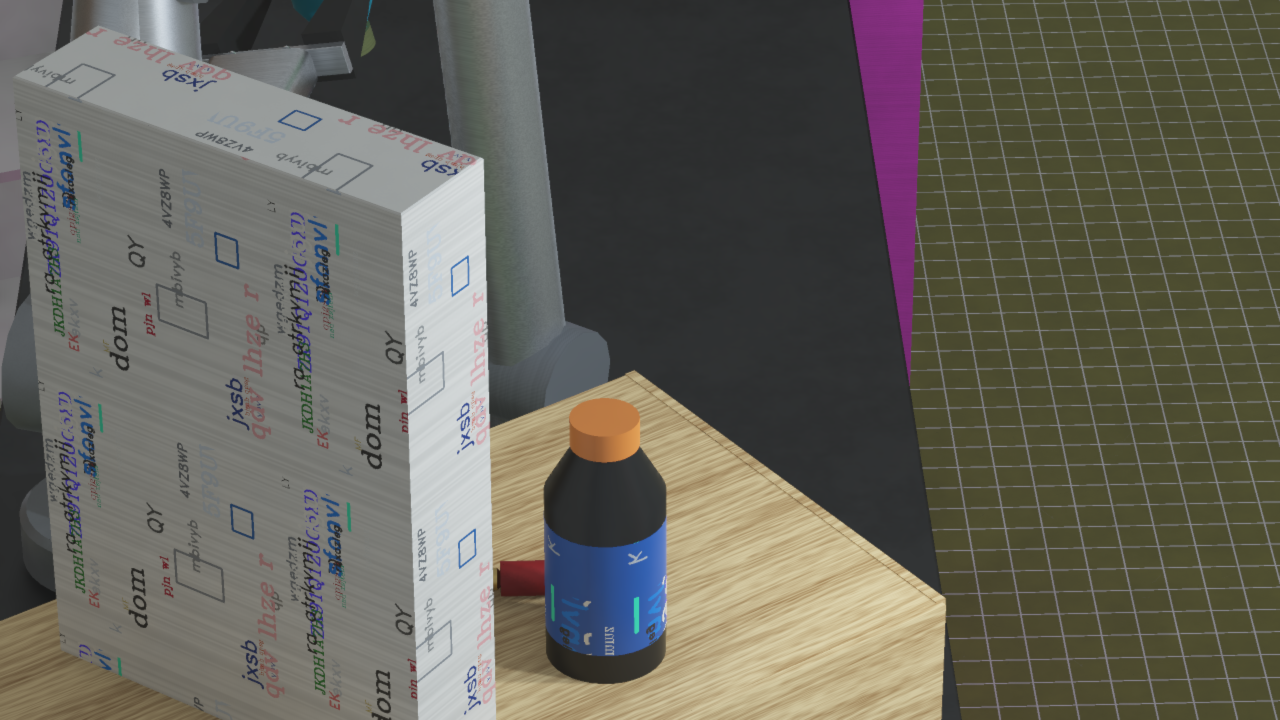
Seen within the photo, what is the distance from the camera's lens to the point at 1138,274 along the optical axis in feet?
14.34

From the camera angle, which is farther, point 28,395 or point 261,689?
point 28,395

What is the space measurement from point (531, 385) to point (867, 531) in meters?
0.23

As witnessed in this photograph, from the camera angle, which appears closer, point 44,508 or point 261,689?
point 261,689

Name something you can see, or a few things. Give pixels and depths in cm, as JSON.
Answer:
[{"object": "bottle", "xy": [605, 550], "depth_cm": 195.4}]

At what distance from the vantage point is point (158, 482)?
1922 millimetres

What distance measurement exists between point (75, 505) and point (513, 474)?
24.9 centimetres

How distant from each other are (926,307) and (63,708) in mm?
2409

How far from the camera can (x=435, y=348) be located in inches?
71.53

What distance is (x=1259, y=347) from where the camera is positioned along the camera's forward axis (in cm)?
426.2

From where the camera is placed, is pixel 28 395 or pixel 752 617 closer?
pixel 752 617

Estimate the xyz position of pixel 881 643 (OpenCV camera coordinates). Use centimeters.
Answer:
(10.6, 12.5, 202.6)

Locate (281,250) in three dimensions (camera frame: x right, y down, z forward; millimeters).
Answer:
(-141, -43, 1814)

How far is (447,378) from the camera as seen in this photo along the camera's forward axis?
1.83m

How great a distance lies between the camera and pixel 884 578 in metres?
2.06

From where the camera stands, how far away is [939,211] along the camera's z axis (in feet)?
14.67

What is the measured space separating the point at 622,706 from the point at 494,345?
569 mm

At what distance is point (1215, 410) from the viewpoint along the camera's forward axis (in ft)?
13.68
